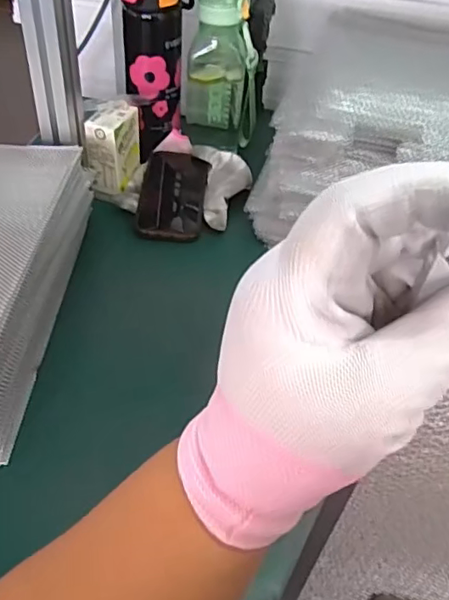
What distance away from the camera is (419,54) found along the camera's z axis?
2.318 ft

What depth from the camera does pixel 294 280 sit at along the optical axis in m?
0.168

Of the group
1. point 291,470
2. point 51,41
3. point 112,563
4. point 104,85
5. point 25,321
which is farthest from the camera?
point 104,85

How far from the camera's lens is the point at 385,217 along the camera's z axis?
15.8cm

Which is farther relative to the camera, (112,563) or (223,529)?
(112,563)

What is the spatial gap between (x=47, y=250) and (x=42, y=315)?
2.56 inches

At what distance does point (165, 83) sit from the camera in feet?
2.401

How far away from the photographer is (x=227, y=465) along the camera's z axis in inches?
7.80

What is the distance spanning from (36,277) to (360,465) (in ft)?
1.377

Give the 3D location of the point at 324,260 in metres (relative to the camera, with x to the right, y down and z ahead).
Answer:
(0.029, -0.011, 0.163)

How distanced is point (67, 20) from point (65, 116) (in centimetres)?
10.0

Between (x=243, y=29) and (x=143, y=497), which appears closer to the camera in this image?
(x=143, y=497)

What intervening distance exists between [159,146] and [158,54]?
12.2 centimetres

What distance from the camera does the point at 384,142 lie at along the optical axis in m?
0.598

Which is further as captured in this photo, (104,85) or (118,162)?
(104,85)

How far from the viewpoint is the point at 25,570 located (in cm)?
24.8

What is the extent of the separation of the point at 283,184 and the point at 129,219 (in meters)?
0.204

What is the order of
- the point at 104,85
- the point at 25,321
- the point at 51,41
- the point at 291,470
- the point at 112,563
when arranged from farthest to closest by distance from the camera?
1. the point at 104,85
2. the point at 51,41
3. the point at 25,321
4. the point at 112,563
5. the point at 291,470

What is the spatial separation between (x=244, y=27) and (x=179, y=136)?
0.159 m

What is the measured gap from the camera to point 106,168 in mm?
709

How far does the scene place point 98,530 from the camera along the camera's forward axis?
0.775 ft

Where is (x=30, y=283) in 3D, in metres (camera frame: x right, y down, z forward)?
(-0.180, -0.015, 0.518)

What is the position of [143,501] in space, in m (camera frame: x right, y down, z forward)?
(-0.035, 0.088, 0.242)
